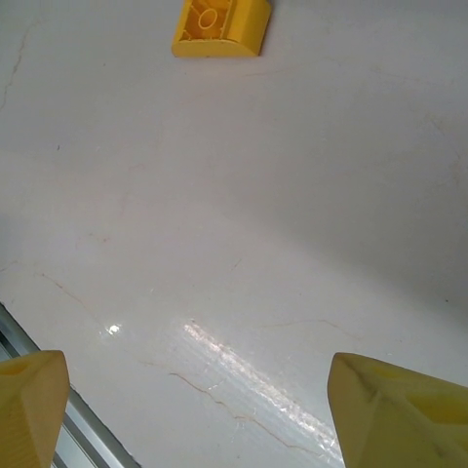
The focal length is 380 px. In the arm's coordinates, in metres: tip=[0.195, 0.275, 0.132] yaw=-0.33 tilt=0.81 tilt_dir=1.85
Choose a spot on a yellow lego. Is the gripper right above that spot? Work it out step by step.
Yellow lego: at (215, 28)
Where the gripper would land: (319, 335)
Error right in the picture ~ -0.048 m
Error up in the picture ~ 0.180 m
Picture right, in the arm's axes = (cos(yaw), sin(yaw)) = (cos(-0.33), sin(-0.33)) = (0.946, -0.324)
Picture up, in the arm's axes = (-sin(yaw), cos(yaw)) = (0.324, 0.946)
Move = error right * picture right + error up * picture up = -0.048 * (0.946, -0.324) + 0.180 * (0.324, 0.946) = (0.013, 0.186) m
Goal = tip + move = (0.195, 0.275) + (0.013, 0.186) = (0.208, 0.461) m
Distance to move = sqrt(0.013**2 + 0.186**2) = 0.186 m
Lined up (within 0.02 m)? 0.186 >= 0.02, so no
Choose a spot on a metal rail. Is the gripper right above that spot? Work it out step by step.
Metal rail: at (88, 444)
Where the gripper would land: (319, 335)
Error right in the picture ~ -0.165 m
Error up in the picture ~ -0.084 m
Picture right, in the arm's axes = (cos(yaw), sin(yaw)) = (cos(-0.33), sin(-0.33)) = (0.946, -0.324)
Picture up, in the arm's axes = (-sin(yaw), cos(yaw)) = (0.324, 0.946)
Move = error right * picture right + error up * picture up = -0.165 * (0.946, -0.324) + (-0.084) * (0.324, 0.946) = (-0.183, -0.026) m
Goal = tip + move = (0.195, 0.275) + (-0.183, -0.026) = (0.012, 0.249) m
Distance to move = sqrt((-0.183)**2 + (-0.026)**2) = 0.185 m
Lined up (within 0.02 m)? 0.185 >= 0.02, so no
